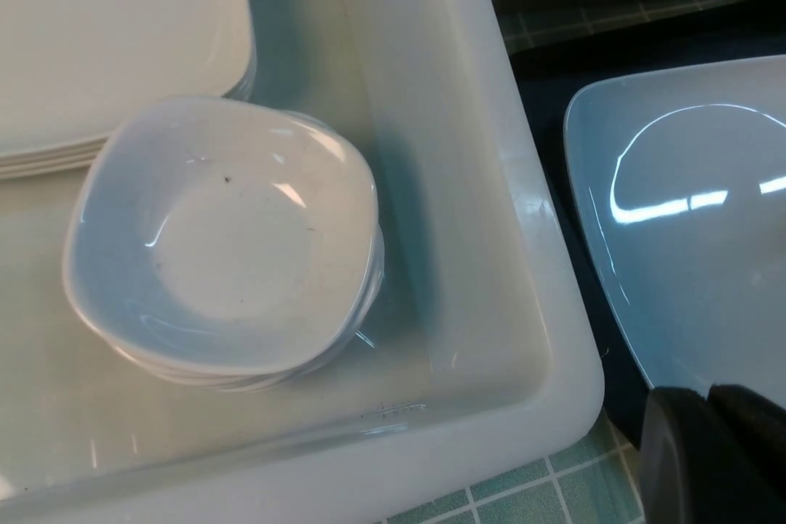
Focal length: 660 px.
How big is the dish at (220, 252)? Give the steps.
Physical span ≈ 12.6 cm
Opposite edges: (77, 203), (371, 276)
Span in pixels = √((371 - 77)² + (276 - 203)²) = 303 px
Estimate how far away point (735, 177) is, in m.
0.45
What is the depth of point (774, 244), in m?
0.44
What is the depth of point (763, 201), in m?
0.45
